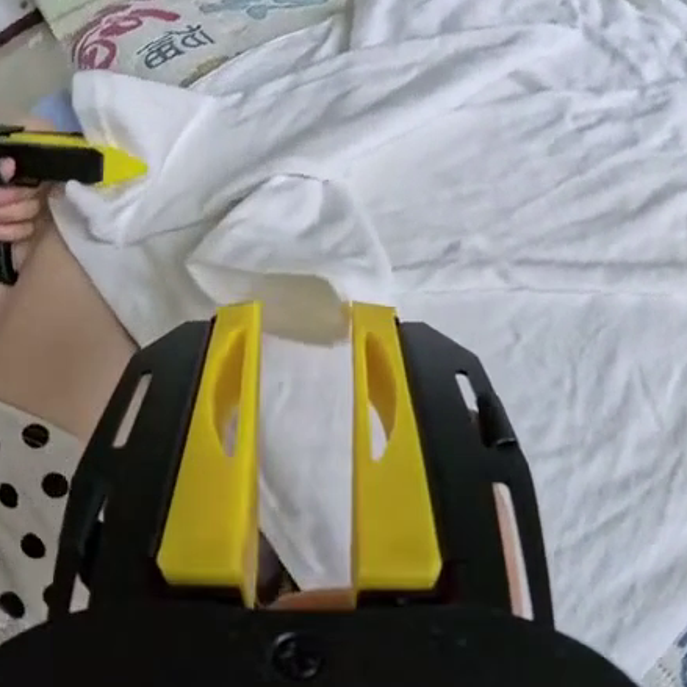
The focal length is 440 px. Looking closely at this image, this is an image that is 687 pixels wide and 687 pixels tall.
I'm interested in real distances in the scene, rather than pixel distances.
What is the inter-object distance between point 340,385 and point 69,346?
0.779ft

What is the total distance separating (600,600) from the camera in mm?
225

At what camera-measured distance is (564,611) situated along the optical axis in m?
0.23

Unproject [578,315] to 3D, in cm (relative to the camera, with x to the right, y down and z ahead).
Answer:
(17.0, -1.9, 29.8)

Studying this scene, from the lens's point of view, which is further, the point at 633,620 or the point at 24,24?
the point at 24,24

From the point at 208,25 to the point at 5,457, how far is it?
67.7 cm

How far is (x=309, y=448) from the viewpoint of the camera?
0.922 ft

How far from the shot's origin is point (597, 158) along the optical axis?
0.35 meters

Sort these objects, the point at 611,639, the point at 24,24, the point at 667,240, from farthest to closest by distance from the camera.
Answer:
the point at 24,24, the point at 667,240, the point at 611,639

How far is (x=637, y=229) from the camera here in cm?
31.9

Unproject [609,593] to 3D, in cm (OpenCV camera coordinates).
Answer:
(16.8, 15.5, 22.5)

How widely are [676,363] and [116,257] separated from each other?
465mm

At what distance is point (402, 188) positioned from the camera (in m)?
0.36

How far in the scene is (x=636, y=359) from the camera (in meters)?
0.28

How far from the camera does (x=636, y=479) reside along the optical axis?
0.25 m

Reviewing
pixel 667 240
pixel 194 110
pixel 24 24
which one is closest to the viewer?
pixel 667 240

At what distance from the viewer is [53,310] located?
349mm

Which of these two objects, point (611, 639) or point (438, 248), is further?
point (438, 248)

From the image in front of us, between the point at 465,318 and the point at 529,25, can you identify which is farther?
the point at 529,25

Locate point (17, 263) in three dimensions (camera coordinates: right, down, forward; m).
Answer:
(-0.332, -0.080, 0.373)

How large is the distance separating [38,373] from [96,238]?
13.9 cm

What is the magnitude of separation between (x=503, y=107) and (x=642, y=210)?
16.9 cm

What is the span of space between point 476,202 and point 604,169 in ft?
0.44
